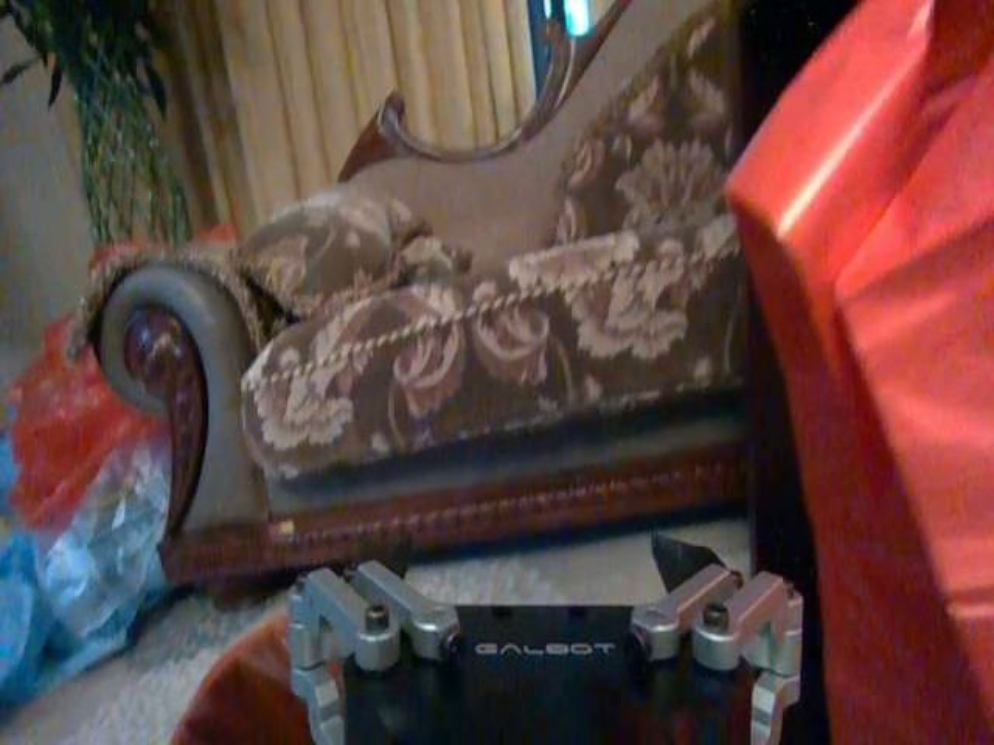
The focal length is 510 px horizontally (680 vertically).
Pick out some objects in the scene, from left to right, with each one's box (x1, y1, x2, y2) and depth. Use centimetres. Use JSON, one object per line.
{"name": "green plant", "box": [0, 0, 189, 244], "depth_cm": 169.5}
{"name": "blue plastic bag", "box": [0, 428, 19, 520], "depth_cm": 124.6}
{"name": "red plastic bag", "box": [11, 317, 165, 532], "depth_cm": 114.0}
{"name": "clear plastic bag", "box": [37, 438, 169, 638], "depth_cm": 106.7}
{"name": "brown floral sofa", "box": [81, 0, 747, 582], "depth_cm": 87.5}
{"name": "beige curtain", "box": [174, 0, 536, 233], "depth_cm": 232.4}
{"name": "floral cushion", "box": [238, 185, 427, 318], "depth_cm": 107.7}
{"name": "floral cushion", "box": [242, 211, 744, 476], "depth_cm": 85.6}
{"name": "floral cushion", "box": [398, 234, 472, 284], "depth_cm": 150.3}
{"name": "floral cushion", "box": [554, 5, 736, 244], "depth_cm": 138.4}

